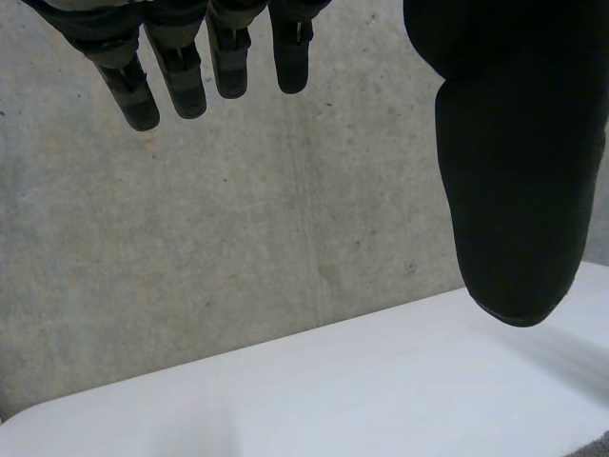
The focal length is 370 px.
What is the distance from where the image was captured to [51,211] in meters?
0.59

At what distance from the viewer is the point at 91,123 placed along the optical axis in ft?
1.94

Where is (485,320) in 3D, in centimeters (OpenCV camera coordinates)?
(33.2, 16.3, 68.3)

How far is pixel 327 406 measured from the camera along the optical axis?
20.51 inches

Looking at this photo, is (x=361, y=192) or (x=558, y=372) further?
(x=361, y=192)

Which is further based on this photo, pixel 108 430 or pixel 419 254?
pixel 419 254

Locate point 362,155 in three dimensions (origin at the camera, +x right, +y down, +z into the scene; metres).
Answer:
(0.110, -0.148, 0.726)

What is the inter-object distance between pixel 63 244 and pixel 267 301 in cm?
36.0

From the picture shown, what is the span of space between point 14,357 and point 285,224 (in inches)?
19.80

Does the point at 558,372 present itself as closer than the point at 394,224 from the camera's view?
Yes

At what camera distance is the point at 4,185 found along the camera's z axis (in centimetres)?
57.0

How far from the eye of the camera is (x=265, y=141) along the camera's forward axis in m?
0.67

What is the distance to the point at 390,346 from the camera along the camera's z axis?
25.44 inches

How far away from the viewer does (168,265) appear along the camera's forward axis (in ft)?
2.15

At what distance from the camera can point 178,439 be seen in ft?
1.64

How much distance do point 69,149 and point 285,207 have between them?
1.197 ft

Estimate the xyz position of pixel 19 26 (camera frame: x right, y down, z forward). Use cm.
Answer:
(-42.0, -30.2, 54.5)

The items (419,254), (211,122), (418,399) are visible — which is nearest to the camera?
(418,399)

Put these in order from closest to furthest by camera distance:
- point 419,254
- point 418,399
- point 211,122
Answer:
point 418,399, point 211,122, point 419,254

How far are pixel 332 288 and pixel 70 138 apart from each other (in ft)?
1.73

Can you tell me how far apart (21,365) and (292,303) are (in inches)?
18.43

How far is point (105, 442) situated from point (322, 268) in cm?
44.3

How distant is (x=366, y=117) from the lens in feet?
2.35
